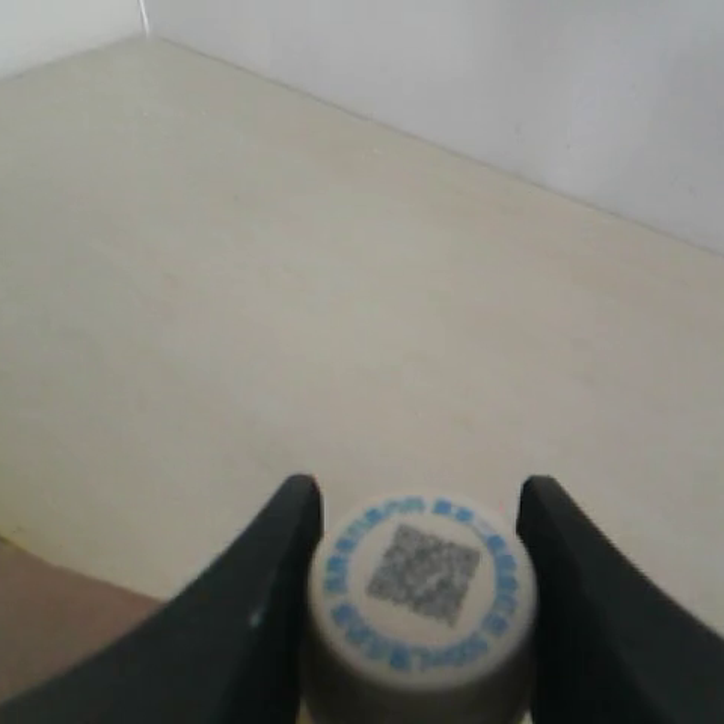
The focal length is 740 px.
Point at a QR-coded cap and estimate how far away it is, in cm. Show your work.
Location: (423, 581)
Edges: (309, 607), (534, 607)
Size in the image = 534 - 309 = 225 px
True size ~ 2.7 cm
Distance = focal length * true size / size in the image = 740 * 2.7 / 225 = 8.9 cm
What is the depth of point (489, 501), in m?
0.418
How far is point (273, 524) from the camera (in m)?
0.100
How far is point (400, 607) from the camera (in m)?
0.089
